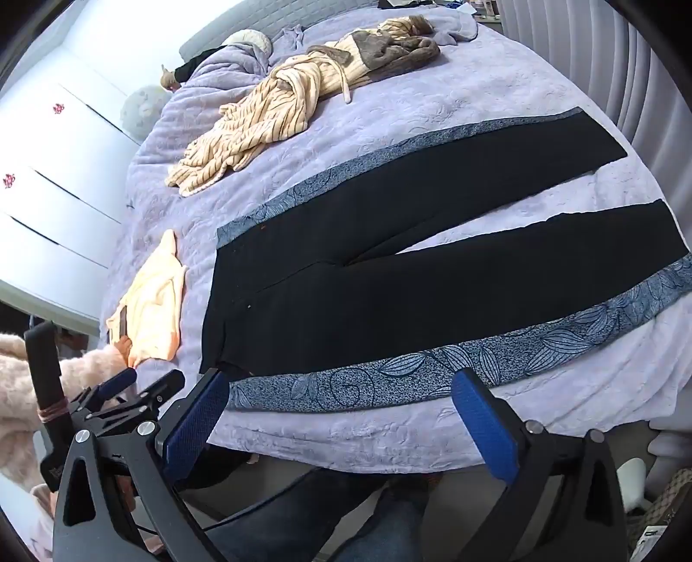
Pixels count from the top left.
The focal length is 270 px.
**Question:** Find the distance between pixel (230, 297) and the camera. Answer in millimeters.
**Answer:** 415 millimetres

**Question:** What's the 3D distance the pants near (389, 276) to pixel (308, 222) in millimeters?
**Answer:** 173 millimetres

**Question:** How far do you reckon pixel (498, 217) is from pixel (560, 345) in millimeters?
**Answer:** 173 millimetres

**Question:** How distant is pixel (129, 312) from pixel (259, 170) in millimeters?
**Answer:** 506 millimetres

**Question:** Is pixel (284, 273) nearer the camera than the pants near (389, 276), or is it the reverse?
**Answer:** the pants near (389, 276)

